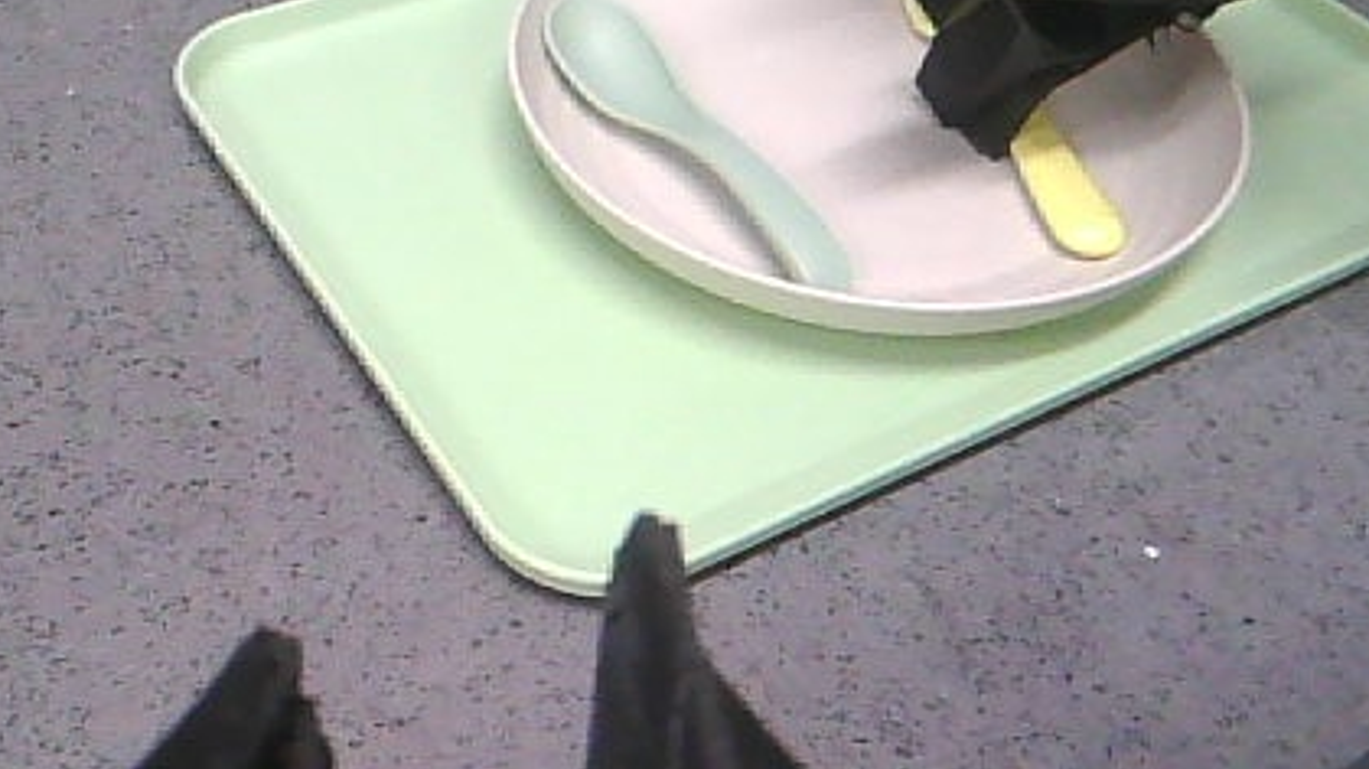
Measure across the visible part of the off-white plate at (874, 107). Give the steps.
Real span ~ 22.1 cm
Opposite edges: (513, 56), (1245, 161)
Span in pixels = sqrt((1245 - 513)**2 + (161 - 56)**2) = 739 px
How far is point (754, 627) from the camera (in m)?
0.385
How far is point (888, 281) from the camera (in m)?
0.465
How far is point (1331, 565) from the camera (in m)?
0.399
